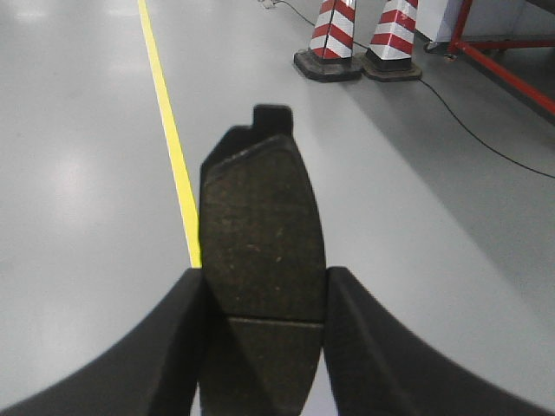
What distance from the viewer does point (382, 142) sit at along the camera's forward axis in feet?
6.778

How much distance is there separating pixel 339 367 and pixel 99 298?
129.7 centimetres

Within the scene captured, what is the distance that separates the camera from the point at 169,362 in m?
0.086

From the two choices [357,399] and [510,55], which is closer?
[357,399]

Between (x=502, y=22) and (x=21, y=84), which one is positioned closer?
(x=21, y=84)

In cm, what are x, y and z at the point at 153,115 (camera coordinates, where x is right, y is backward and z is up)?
(-55.0, -206.4, 35.4)

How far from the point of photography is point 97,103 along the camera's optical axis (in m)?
2.102

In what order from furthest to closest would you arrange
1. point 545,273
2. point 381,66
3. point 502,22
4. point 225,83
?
point 502,22
point 381,66
point 225,83
point 545,273

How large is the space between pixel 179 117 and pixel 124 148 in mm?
345

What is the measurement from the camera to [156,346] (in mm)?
90

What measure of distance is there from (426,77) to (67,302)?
2.355 m

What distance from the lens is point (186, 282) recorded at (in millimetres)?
123

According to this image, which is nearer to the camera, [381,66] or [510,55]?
[381,66]

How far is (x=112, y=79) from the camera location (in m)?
2.303

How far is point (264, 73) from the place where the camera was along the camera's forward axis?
8.303ft

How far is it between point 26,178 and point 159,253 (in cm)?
65.7

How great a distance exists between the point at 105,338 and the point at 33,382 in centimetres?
19.0

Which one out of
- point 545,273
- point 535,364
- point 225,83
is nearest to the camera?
point 535,364

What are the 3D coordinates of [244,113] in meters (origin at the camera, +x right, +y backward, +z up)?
(-0.113, -2.155, 0.380)

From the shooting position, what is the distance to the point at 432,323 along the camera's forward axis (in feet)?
4.300

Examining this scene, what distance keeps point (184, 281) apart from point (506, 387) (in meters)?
1.348

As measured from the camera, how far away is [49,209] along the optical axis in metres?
1.535

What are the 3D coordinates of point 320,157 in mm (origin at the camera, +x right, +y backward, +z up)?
(240, -1928, 144)
